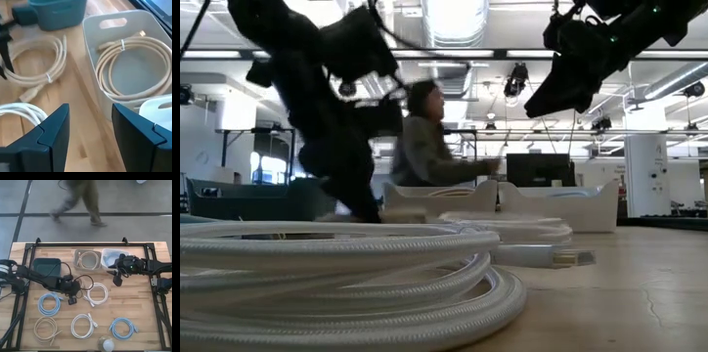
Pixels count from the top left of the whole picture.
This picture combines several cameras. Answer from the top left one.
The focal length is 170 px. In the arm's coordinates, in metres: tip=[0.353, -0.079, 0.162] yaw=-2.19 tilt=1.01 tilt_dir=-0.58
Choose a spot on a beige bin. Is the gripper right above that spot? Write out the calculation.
Beige bin: pixel (141, 59)
Where the gripper would land: (93, 168)
Offset right in the picture ≈ 0.112 m
Offset up in the picture ≈ 0.204 m
Picture right, in the arm's axes = (cos(yaw), sin(yaw)) = (cos(-2.19), sin(-2.19)) = (-0.580, -0.814)
Picture up, in the arm's axes = (-sin(yaw), cos(yaw)) = (0.814, -0.580)
Move = offset right × picture right + offset up × picture up = 0.112 × (-0.580, -0.814) + 0.204 × (0.814, -0.580) = (0.101, -0.209) m
Goal = tip + move = (0.353, -0.079) + (0.101, -0.209) = (0.454, -0.288) m
Length of the move = √(0.101² + (-0.209)²) = 0.232 m
Lined up (within 0.02 m)? 0.232 ≥ 0.02, so no
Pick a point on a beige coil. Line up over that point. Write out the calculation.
Beige coil: pixel (40, 64)
Where the gripper would land: (93, 168)
Offset right in the picture ≈ -0.104 m
Offset up in the picture ≈ 0.208 m
Picture right, in the arm's axes = (cos(yaw), sin(yaw)) = (cos(-2.19), sin(-2.19)) = (-0.580, -0.814)
Picture up, in the arm's axes = (-sin(yaw), cos(yaw)) = (0.814, -0.580)
Move = offset right × picture right + offset up × picture up = -0.104 × (-0.580, -0.814) + 0.208 × (0.814, -0.580) = (0.230, -0.036) m
Goal = tip + move = (0.353, -0.079) + (0.230, -0.036) = (0.583, -0.115) m
Length of the move = √(0.230² + (-0.036)²) = 0.233 m
Lined up before the move (within 0.02 m)? 0.233 ≥ 0.02, so no
